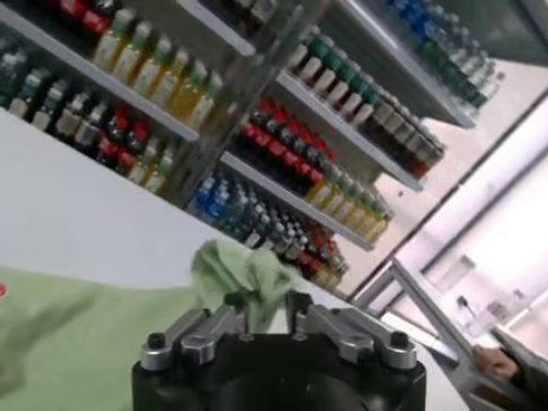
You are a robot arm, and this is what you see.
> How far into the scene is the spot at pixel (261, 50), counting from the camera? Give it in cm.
Seen from the camera, the spot at pixel (261, 50) lies at a depth of 120.1 cm.
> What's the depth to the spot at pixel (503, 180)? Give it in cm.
The estimated depth of the spot at pixel (503, 180) from the camera is 245.9 cm.
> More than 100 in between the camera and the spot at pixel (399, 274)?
no
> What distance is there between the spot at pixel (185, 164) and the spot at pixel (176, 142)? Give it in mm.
The distance separating the spot at pixel (185, 164) and the spot at pixel (176, 142) is roughly 164 mm.
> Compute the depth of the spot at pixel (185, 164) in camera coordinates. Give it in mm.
The spot at pixel (185, 164) has a depth from the camera of 1343 mm.
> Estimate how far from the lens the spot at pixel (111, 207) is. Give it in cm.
The camera sees the spot at pixel (111, 207) at a depth of 47.3 cm.
